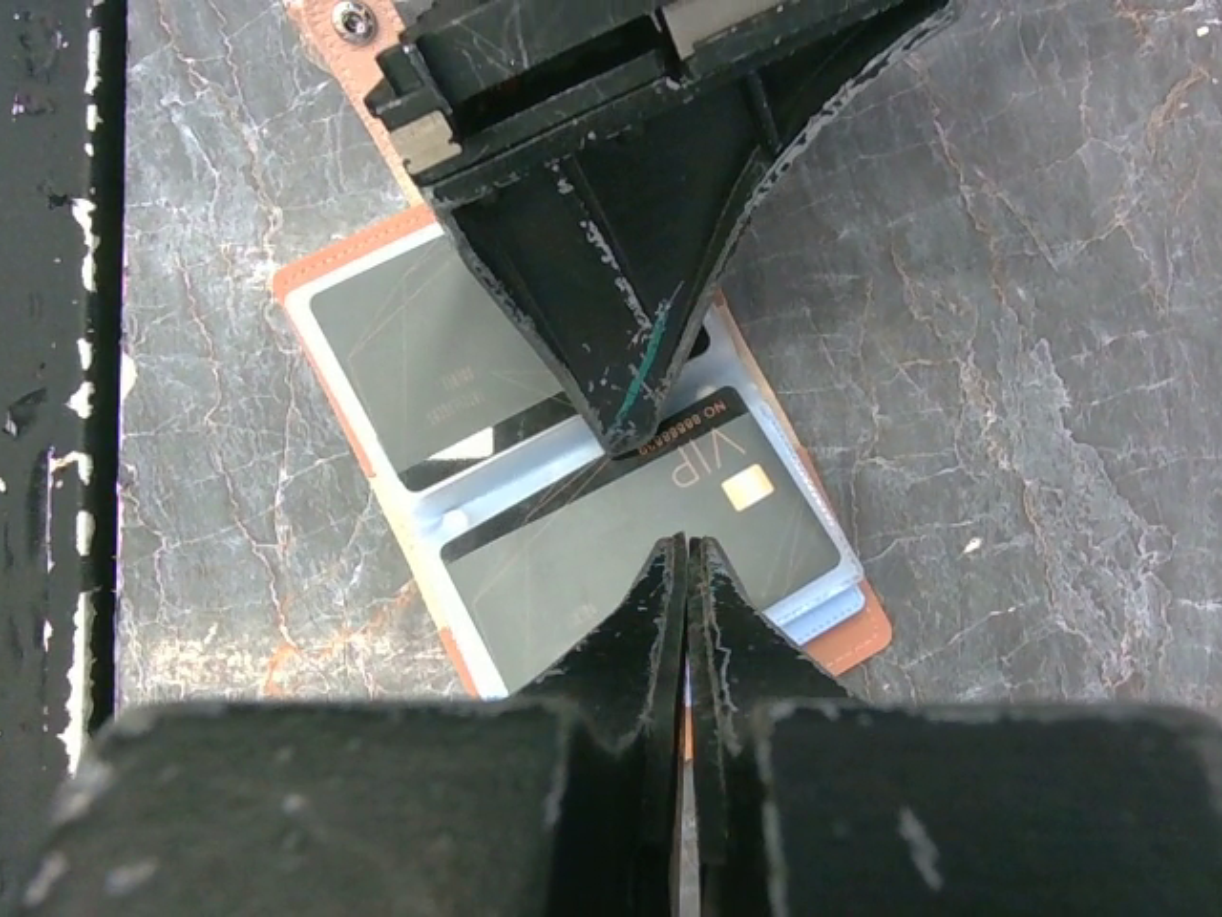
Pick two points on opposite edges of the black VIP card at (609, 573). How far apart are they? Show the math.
Actual span ≈ 8.5 cm
Edge pixels: (486, 643), (789, 473)
Apparent span = sqrt((789 - 486)^2 + (643 - 473)^2) = 347 px
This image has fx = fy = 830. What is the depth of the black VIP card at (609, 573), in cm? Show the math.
Depth = focal length * actual span / apparent span = 830 * 8.5 / 347 = 20.3 cm
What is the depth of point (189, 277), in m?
0.214
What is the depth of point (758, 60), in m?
0.131
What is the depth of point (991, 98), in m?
0.232
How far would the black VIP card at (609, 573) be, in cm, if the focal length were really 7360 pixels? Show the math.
Depth = focal length * actual span / apparent span = 7360 * 8.5 / 347 = 180.3 cm
